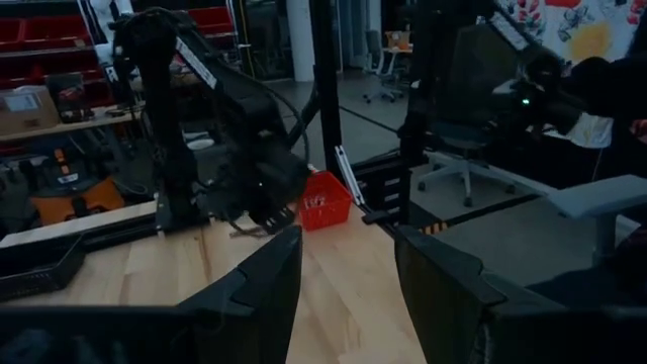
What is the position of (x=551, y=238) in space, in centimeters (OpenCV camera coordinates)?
(128.9, 30.4, 184.9)

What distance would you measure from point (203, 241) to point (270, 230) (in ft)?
0.64

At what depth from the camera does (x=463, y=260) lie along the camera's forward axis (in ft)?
0.26

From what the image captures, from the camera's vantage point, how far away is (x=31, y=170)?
2.12 metres

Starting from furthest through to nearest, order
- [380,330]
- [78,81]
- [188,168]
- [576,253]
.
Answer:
[78,81] → [576,253] → [188,168] → [380,330]

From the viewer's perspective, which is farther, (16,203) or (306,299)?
(16,203)

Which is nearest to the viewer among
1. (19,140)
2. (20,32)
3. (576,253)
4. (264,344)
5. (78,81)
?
(264,344)

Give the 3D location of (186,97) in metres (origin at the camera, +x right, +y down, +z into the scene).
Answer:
(-1.320, -0.828, 3.090)

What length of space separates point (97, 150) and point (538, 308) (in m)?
3.18

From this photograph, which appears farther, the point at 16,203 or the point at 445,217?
the point at 16,203

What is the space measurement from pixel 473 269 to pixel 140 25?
595 mm

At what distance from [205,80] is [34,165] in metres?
2.45

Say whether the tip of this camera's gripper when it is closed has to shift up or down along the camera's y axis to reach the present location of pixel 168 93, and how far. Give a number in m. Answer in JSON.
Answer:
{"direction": "up", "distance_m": 0.183}

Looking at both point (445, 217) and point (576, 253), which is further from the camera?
point (445, 217)

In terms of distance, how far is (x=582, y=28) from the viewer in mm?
1801

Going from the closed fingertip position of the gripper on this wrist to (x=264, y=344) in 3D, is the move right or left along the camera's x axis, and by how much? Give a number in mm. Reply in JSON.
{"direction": "left", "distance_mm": 21}

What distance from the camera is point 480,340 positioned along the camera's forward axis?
6.1 centimetres

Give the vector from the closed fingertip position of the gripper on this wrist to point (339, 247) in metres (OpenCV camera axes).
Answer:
(0.015, 0.097, 0.500)

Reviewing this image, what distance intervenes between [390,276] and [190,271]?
348 mm

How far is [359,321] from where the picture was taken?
0.45 m

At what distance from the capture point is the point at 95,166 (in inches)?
90.42

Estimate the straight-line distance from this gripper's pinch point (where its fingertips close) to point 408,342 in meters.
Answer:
0.37

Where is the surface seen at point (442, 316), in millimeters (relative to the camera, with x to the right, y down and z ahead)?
(27, 31, 75)

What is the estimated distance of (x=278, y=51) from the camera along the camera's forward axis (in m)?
5.08

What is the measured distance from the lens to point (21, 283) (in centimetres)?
53.5

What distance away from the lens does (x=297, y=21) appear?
4.94 m

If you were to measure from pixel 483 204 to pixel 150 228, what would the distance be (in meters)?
2.11
